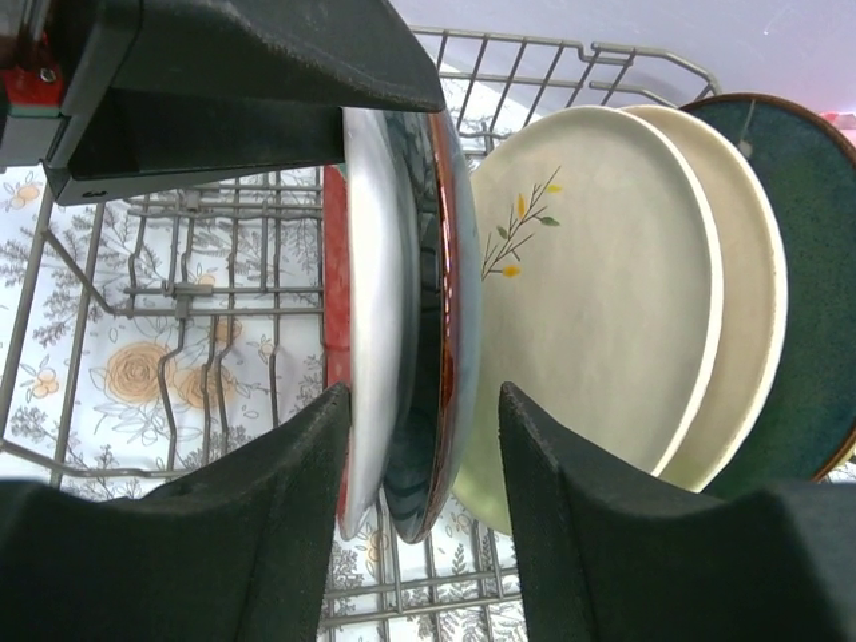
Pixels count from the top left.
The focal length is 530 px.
<question>How long is a straight line from the fingertips to the rack at pixel column 194, row 284 (cm)?</question>
<answer>about 25.0cm</answer>
<question>Estimate the distance from the fingertips to the dark teal plate at pixel column 804, row 161. (in cm)</question>
<answer>about 18.9cm</answer>
